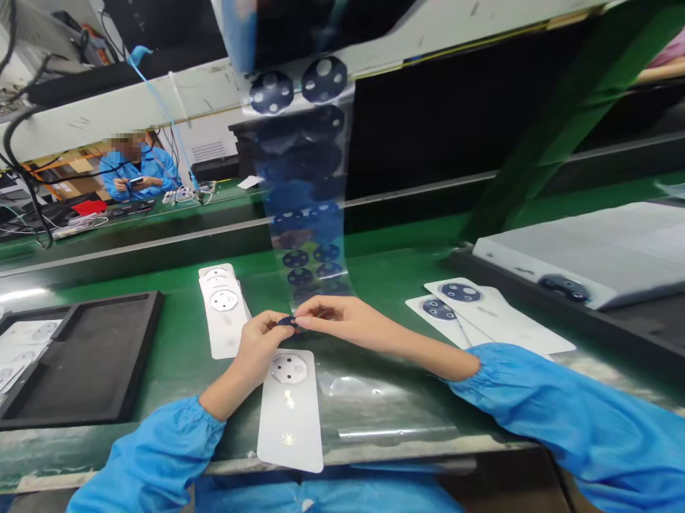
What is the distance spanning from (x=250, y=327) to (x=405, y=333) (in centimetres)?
18.4

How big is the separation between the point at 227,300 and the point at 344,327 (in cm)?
22.0

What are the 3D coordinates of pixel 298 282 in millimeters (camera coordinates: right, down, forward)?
(-78, 65, 449)

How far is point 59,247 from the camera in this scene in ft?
2.166

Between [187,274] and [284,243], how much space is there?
316 millimetres

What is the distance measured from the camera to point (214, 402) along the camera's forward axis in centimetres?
22.8

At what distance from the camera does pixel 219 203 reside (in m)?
0.904

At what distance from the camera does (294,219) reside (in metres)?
0.386

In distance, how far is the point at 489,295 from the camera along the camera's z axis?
525mm

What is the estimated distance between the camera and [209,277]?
414 millimetres

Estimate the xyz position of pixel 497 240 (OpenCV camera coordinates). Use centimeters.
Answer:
(23.5, -3.5, 54.4)

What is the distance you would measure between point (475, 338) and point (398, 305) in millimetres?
104

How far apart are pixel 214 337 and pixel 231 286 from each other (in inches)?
4.96

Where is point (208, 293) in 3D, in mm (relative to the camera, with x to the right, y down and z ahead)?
(-245, 98, 388)

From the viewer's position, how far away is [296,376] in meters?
0.341

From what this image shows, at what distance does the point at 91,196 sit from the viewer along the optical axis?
94.5 cm

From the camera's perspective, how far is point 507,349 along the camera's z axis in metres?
0.367
